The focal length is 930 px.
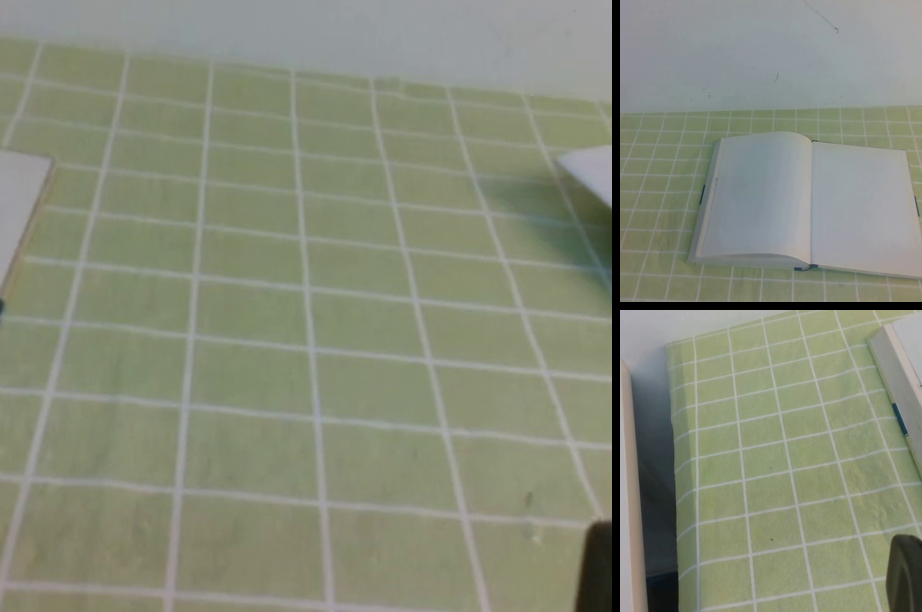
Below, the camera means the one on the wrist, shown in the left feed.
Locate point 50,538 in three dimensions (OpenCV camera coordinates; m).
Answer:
(-0.077, 0.070, 0.279)

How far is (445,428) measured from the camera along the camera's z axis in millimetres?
349

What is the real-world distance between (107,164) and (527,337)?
0.210 meters

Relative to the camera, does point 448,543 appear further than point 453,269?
No

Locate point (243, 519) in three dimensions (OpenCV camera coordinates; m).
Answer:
(-0.020, 0.069, 0.298)

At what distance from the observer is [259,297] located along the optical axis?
0.389 m

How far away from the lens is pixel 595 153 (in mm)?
507

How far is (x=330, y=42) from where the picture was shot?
55.4 cm

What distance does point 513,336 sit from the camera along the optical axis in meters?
0.401

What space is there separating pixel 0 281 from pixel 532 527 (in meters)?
0.216

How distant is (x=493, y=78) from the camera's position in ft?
1.916

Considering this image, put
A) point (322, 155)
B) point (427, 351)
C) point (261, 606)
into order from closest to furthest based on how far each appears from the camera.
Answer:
1. point (261, 606)
2. point (427, 351)
3. point (322, 155)

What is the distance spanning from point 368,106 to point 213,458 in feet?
0.964

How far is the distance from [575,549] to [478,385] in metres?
0.078

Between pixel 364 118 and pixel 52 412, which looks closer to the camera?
pixel 52 412

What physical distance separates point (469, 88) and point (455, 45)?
0.108 ft

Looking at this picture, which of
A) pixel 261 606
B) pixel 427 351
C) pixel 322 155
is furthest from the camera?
pixel 322 155

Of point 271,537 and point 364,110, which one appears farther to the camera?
point 364,110

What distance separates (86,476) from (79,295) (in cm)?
9.2

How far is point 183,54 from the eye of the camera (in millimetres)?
545

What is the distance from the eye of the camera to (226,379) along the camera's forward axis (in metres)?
0.346

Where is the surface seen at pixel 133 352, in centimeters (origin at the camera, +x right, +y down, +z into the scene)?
(-6.4, 1.8, 34.8)

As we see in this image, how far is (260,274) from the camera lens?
40.2 cm
